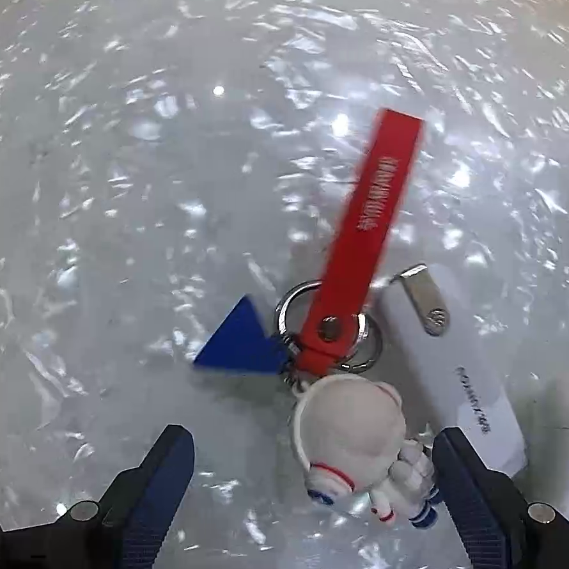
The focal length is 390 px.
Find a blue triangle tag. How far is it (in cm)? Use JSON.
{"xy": [241, 346], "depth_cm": 12.1}
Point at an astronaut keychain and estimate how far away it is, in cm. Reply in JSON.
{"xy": [350, 439], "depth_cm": 10.4}
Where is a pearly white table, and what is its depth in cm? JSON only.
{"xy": [40, 225], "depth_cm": 12.2}
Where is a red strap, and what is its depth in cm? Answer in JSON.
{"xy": [373, 225], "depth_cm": 11.4}
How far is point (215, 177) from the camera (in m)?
0.133
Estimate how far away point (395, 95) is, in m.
0.147
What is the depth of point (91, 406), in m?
0.120
